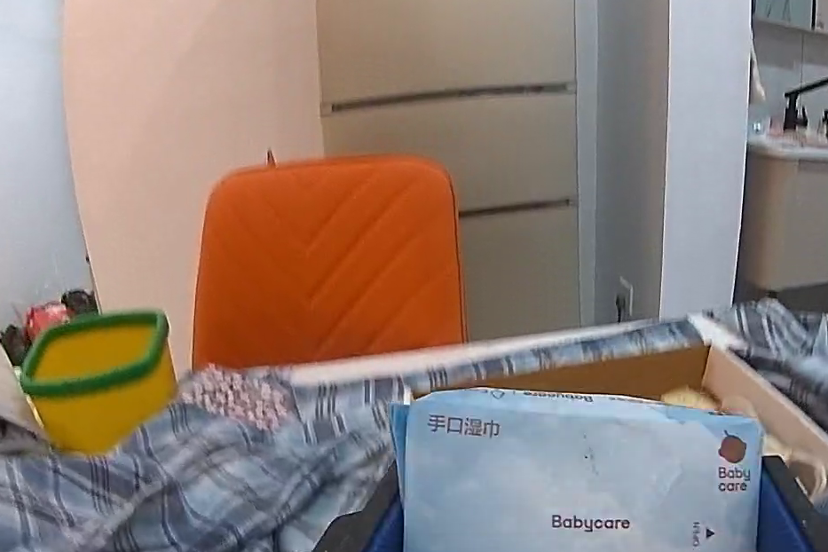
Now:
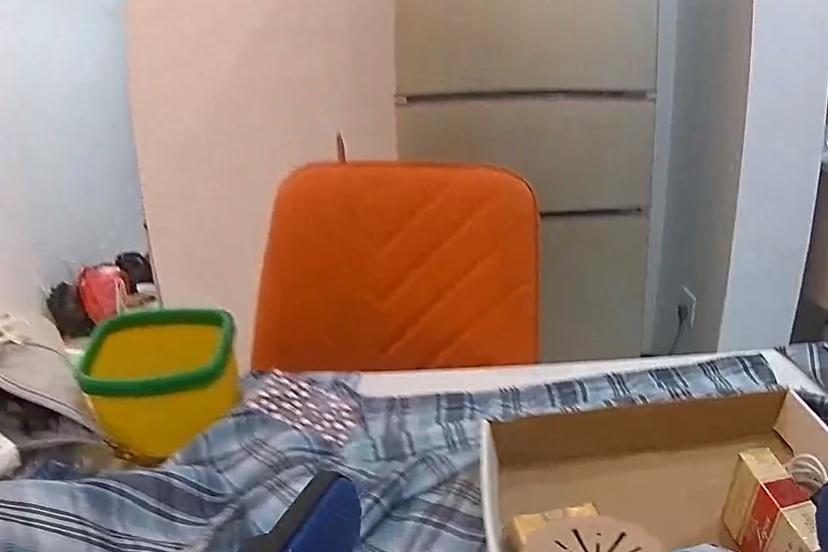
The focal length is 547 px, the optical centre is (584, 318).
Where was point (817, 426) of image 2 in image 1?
[744, 376]
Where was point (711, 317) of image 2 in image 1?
[649, 305]
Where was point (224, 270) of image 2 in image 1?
[162, 290]
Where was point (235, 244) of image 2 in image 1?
[175, 269]
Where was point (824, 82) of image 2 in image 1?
[744, 66]
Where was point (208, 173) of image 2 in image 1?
[145, 199]
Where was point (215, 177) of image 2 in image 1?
[152, 202]
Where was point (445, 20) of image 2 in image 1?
[366, 27]
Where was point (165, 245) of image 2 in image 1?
[105, 271]
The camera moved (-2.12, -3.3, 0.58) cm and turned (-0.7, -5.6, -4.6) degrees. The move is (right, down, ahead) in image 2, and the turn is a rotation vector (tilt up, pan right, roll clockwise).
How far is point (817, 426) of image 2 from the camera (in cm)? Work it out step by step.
In image 1: (744, 376)
Lens distortion: too large to triangulate
Estimated depth: about 37.3 cm
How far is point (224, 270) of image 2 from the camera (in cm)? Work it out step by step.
In image 1: (162, 290)
Lens distortion: too large to triangulate
Estimated depth: about 144.6 cm
